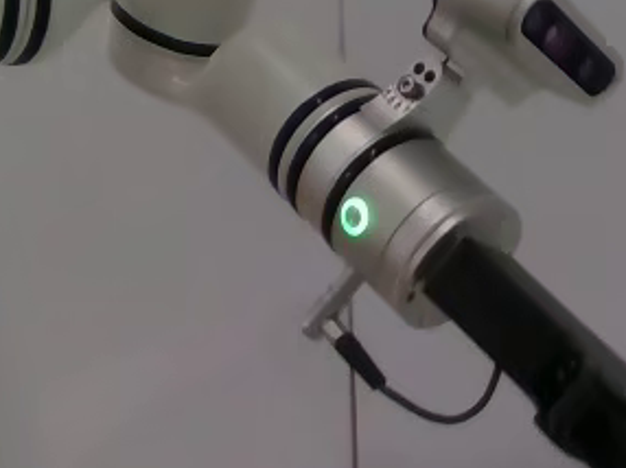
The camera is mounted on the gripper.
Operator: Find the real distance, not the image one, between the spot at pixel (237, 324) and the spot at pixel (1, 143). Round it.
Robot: 0.14 m
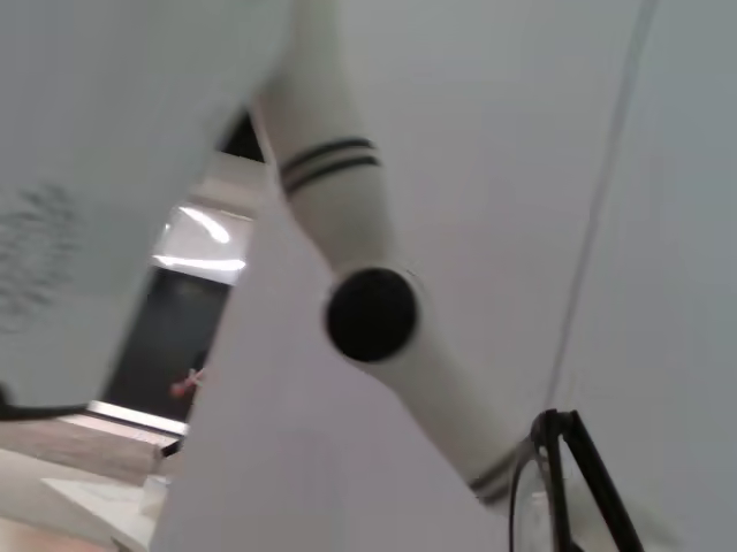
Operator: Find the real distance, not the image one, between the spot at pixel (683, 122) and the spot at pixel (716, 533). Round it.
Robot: 0.42 m
